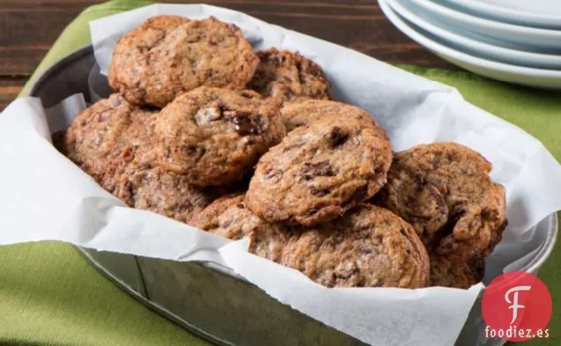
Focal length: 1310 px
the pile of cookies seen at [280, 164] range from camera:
64 cm
